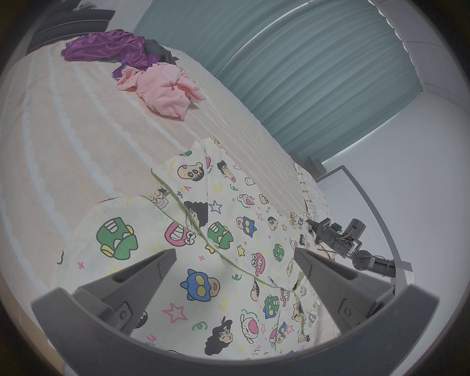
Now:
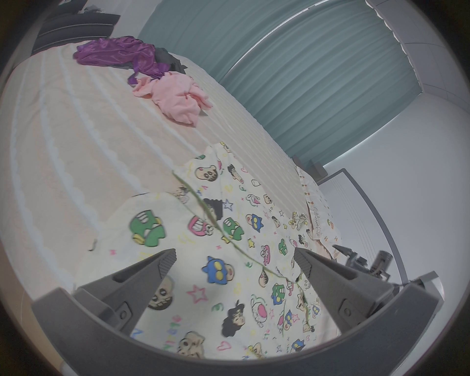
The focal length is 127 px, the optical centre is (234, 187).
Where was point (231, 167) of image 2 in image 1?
[222, 163]
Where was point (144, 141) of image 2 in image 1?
[121, 138]
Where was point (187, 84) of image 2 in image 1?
[175, 74]
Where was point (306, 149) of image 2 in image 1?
[305, 145]
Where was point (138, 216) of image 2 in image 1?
[106, 225]
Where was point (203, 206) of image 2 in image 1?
[185, 210]
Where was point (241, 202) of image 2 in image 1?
[232, 203]
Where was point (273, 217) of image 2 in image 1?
[270, 218]
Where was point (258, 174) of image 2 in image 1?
[253, 171]
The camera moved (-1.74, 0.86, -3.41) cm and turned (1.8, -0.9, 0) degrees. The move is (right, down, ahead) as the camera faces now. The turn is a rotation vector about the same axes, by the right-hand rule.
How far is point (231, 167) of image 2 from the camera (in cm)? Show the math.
In image 1: (222, 163)
Lens distortion: small
Without the rotation = (222, 163) rotated by (-1.8, 0.9, 0) degrees = (224, 167)
Disparity in x = 224 − 231 = -7 px, too small to triangulate
Depth ≈ 34.3 cm
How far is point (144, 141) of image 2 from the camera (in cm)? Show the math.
In image 1: (121, 138)
Lens distortion: too large to triangulate
Depth ≈ 20.1 cm
